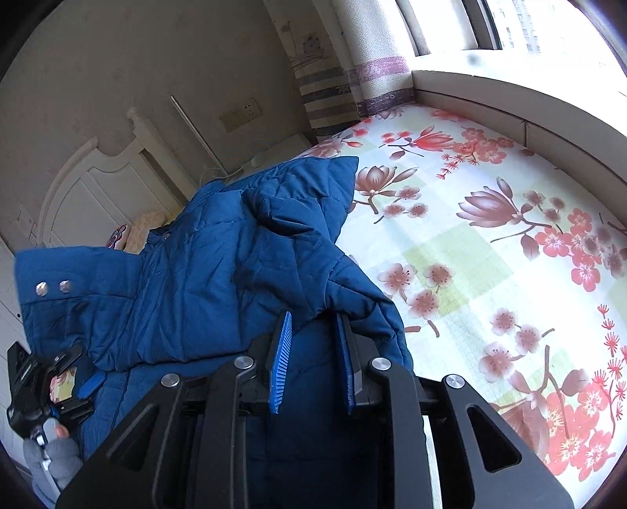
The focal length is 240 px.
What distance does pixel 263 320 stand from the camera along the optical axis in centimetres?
13.3

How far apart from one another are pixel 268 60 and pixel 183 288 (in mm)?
1016

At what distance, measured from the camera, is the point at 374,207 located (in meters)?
0.206

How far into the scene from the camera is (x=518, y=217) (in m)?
0.128

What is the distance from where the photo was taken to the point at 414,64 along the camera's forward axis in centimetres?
27.4

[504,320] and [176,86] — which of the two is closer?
[504,320]

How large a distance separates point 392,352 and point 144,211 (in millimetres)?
1311

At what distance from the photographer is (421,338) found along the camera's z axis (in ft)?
0.385

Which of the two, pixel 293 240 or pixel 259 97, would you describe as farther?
pixel 259 97

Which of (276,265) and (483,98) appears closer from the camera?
(276,265)

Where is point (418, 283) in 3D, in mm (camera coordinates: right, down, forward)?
(65, 15, 141)

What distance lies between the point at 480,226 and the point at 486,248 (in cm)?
2.1

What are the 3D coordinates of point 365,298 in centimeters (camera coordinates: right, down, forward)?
(2.5, 1.9, 11.3)

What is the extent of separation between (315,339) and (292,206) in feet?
0.339

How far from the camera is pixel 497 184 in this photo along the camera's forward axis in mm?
156

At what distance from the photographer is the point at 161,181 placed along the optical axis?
933 mm

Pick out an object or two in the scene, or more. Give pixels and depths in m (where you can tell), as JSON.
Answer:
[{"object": "floral bed sheet", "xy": [490, 255], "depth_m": 0.125}, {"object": "window ledge", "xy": [510, 90]}, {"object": "striped curtain", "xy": [353, 59], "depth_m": 0.273}, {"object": "blue quilted jacket", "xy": [196, 274], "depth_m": 0.172}, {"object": "grey sleeve", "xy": [55, 464]}, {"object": "white headboard", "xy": [98, 184]}]

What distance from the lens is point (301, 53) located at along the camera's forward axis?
1.744 ft
